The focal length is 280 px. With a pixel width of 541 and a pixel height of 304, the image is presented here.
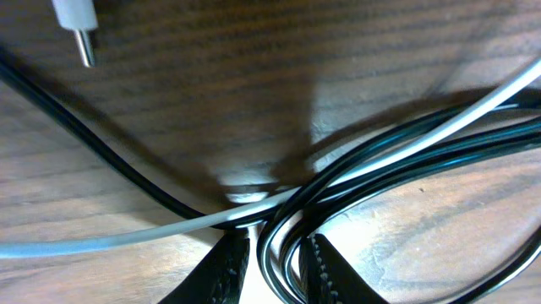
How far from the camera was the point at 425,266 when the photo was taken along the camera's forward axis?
121 mm

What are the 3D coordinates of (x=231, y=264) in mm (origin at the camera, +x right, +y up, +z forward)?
(-12, -33, 80)

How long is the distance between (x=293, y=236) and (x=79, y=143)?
68 mm

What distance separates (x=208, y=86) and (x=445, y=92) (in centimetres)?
6.1

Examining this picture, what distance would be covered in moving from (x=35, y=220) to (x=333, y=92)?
9.1 cm

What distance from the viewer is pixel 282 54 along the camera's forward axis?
0.061 metres

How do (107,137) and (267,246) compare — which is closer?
(107,137)

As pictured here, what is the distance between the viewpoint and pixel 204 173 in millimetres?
76

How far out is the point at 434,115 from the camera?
2.92 inches

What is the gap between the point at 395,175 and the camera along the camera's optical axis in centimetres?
8.3

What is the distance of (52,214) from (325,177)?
3.11 inches

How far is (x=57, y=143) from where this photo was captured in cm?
6.6

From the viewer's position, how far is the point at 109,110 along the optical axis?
6.3 centimetres

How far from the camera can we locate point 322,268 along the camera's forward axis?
0.069 m

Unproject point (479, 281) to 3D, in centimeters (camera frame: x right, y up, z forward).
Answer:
(10.3, -6.5, 13.6)

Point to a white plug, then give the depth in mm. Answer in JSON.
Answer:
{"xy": [74, 26], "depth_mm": 51}

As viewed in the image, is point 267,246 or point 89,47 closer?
point 89,47

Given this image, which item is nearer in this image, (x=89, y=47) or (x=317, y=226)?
(x=89, y=47)

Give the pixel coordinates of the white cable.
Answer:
(94, 243)

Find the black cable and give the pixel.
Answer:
[423, 165]
